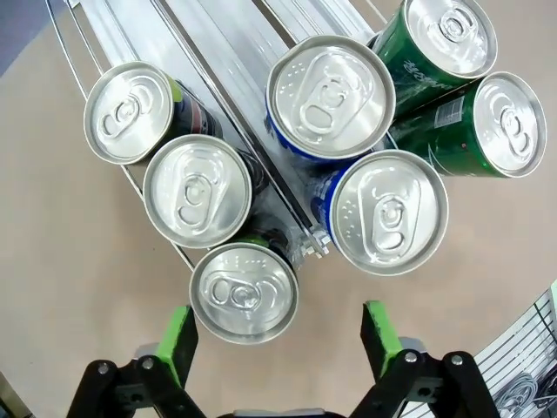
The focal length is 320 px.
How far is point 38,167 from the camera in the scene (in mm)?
265

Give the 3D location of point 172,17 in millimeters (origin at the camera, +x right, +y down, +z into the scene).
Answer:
(-99, -180, 241)

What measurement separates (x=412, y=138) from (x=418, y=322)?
0.618ft

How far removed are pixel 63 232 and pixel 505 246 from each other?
46.2cm

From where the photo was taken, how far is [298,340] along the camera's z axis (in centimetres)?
28.1

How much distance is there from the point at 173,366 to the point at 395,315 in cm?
23.8

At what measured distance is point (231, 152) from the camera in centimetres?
13.5

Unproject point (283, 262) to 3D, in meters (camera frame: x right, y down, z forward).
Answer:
(0.002, 0.023, 0.140)

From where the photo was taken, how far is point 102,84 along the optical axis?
131mm

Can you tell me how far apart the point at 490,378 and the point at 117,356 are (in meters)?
0.614

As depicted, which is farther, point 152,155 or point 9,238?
point 9,238

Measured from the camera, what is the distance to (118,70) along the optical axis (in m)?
0.131

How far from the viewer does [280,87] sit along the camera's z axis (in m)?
0.117

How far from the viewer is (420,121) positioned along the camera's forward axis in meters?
0.174

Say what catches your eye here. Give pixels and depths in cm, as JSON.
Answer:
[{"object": "dispenser rails", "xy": [218, 35], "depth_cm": 24.3}]

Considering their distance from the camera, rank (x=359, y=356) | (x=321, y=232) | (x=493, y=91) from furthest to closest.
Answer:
(x=359, y=356)
(x=321, y=232)
(x=493, y=91)

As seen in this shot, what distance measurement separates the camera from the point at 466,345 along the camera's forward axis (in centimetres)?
28.1

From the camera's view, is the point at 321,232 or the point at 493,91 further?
the point at 321,232
